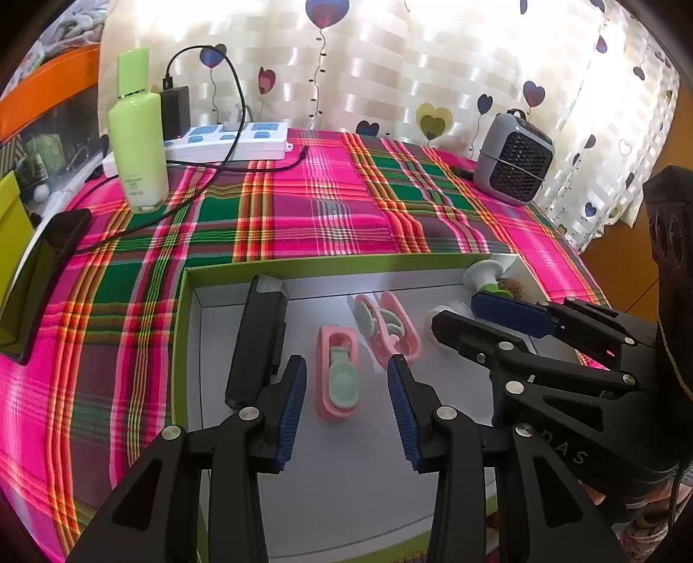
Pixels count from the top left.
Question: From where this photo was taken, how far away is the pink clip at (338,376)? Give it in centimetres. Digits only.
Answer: 11.7

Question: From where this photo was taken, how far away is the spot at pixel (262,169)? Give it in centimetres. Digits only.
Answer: 24.0

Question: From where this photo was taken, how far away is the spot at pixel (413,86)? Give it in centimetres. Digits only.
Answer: 35.0

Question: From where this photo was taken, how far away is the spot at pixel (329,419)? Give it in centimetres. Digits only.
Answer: 12.3

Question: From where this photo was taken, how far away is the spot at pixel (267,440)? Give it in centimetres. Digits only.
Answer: 7.0

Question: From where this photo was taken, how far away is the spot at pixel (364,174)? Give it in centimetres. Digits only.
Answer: 28.6

